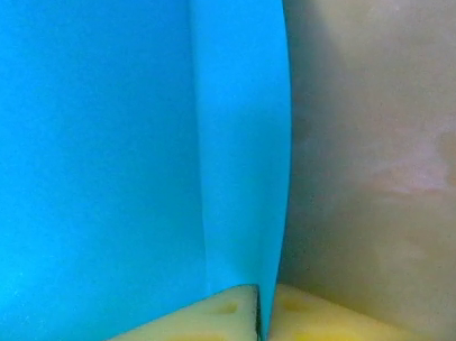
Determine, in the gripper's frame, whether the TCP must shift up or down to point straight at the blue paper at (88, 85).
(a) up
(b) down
(a) up
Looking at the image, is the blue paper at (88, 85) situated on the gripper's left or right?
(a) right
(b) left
(b) left
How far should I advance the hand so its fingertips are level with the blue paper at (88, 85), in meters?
0.006 meters
